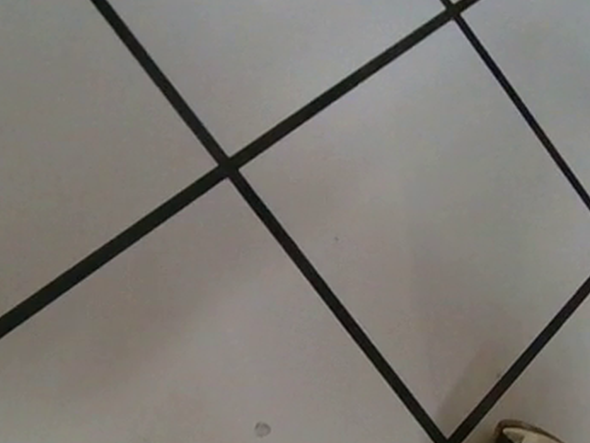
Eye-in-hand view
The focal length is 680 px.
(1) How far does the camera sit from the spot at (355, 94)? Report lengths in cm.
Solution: 20.5
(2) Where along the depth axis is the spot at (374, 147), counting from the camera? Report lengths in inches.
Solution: 8.0
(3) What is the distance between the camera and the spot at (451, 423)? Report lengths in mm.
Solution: 189
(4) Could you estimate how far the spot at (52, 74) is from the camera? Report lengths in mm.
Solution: 173
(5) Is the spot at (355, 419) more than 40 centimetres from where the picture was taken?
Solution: No
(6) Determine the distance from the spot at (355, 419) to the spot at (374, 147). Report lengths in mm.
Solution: 80
